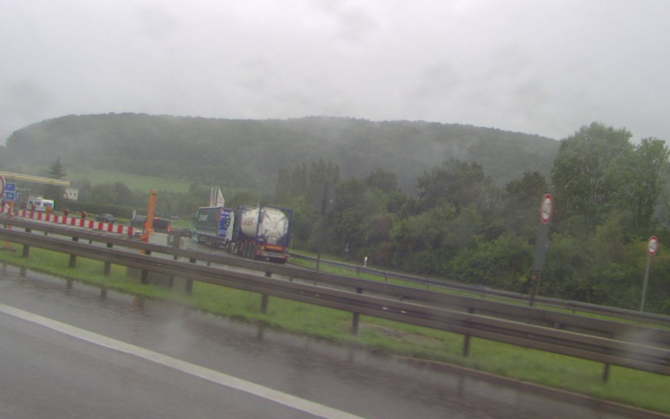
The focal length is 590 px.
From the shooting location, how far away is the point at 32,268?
1375 cm

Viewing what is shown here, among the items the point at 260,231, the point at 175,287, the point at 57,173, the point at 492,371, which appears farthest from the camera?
the point at 260,231

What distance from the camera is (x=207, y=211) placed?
57022 millimetres

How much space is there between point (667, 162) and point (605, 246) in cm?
2627

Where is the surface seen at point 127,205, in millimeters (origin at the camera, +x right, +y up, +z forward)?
(-5210, 77, 15402)

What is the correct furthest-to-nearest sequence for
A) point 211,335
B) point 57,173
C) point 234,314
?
point 57,173
point 234,314
point 211,335

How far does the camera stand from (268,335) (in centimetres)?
946

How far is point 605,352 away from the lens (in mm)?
7350

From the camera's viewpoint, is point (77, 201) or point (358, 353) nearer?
point (358, 353)

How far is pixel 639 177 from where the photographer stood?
243ft

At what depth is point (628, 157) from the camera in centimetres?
7793

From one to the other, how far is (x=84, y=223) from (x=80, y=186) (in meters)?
1.04

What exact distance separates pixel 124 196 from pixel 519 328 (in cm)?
1113

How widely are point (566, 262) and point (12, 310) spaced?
58.7 metres

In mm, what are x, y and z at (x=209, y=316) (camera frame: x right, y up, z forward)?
(-2201, -1830, 10501)

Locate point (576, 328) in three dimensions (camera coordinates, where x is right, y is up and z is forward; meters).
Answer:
(3.15, -1.50, 7.45)

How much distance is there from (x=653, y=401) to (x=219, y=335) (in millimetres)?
5655

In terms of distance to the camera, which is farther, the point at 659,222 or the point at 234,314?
the point at 659,222

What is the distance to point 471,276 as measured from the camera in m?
71.0

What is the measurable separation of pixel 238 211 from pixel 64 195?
41316 mm

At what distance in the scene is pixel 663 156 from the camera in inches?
2897

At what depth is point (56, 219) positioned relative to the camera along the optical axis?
55.3 ft

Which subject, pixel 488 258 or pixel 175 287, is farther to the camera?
pixel 488 258
